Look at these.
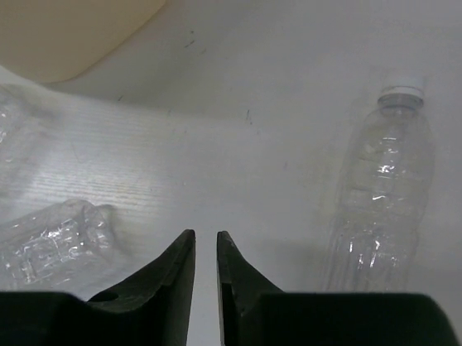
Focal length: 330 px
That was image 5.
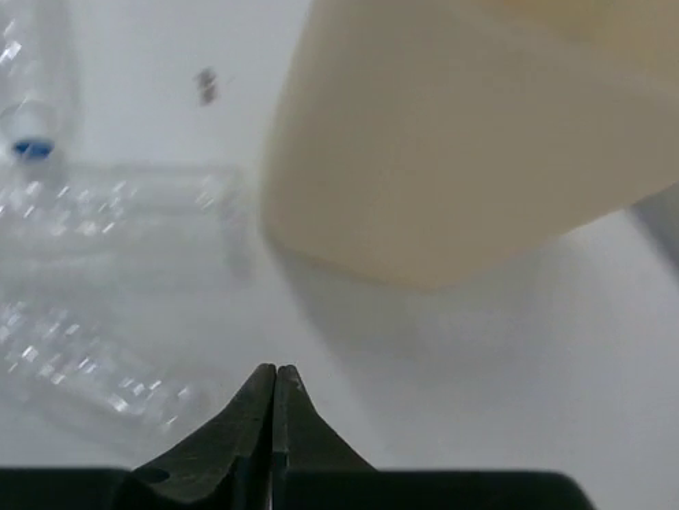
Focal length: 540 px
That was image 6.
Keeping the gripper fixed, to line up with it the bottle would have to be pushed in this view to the right.
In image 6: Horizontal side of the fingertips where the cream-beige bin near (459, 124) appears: right
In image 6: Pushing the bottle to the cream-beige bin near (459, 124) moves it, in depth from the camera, closer
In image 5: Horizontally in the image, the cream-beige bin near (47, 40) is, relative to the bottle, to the left.
